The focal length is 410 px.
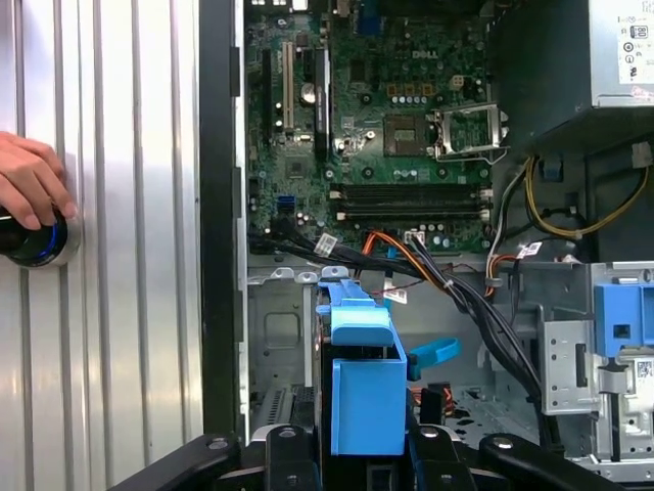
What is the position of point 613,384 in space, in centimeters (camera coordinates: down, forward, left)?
(8.6, 25.7, -18.6)

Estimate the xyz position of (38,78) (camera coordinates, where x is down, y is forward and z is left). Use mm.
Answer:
(-179, 418, 299)

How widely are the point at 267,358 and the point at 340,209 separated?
168 mm

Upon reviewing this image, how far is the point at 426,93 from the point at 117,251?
0.353m

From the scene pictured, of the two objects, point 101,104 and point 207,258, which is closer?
point 207,258

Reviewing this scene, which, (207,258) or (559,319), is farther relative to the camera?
(559,319)

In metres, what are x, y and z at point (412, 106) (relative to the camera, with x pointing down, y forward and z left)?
(-0.145, 0.409, -0.089)

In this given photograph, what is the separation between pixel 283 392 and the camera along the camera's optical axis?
392 millimetres

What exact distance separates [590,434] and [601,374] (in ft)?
0.141

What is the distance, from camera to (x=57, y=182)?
0.388 m

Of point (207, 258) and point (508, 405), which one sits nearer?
point (207, 258)

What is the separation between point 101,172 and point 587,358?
0.457 meters

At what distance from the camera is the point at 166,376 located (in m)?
0.413

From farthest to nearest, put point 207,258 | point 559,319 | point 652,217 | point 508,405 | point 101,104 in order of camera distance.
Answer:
point 101,104 > point 508,405 > point 652,217 > point 559,319 > point 207,258

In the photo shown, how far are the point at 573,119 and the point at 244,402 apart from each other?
30.2cm

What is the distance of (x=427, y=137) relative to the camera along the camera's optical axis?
408 millimetres

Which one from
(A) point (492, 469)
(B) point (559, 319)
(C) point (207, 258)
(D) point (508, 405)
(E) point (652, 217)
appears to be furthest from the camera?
(D) point (508, 405)

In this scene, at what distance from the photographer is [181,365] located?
1.356 ft

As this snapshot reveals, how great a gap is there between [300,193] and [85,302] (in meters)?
0.247

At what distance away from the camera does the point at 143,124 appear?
1.376 feet

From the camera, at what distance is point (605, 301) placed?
0.254 m

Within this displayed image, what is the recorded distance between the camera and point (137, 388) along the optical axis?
41.2 centimetres

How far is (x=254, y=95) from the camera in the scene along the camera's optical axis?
0.404m
